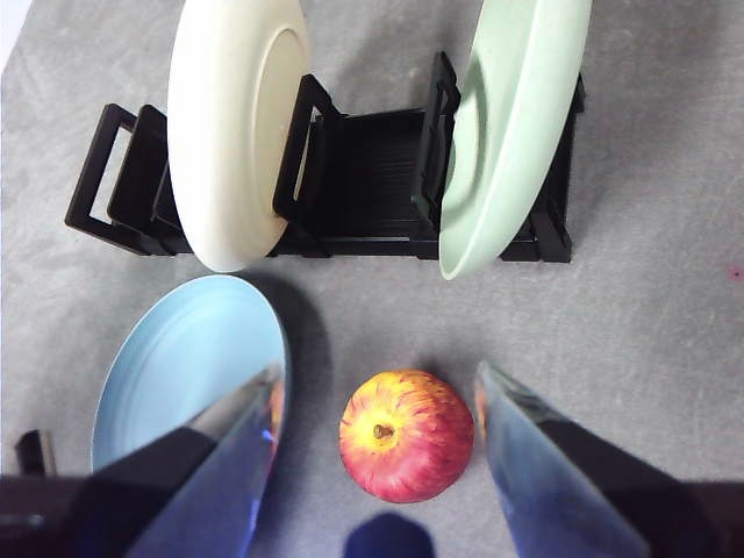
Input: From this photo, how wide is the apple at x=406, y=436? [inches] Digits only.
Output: 2.9
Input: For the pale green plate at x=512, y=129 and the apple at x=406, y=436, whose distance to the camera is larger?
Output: apple
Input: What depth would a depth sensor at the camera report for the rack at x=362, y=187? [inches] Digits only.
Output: 16.1
